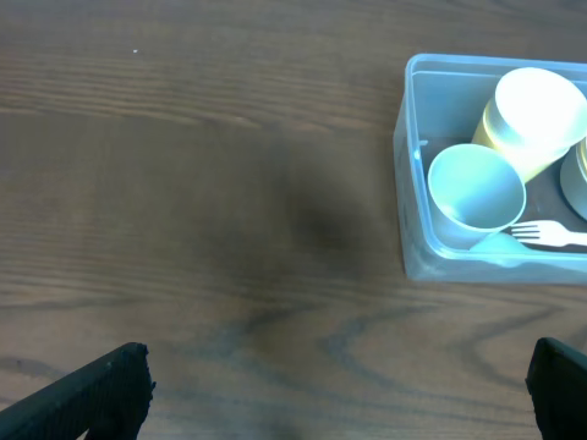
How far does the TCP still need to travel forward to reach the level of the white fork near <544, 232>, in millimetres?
259 millimetres
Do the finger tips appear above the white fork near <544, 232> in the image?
No
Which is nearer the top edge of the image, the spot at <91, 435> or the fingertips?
The fingertips
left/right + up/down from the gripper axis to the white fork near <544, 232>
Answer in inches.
Right 7.9 inches, then down 4.0 inches
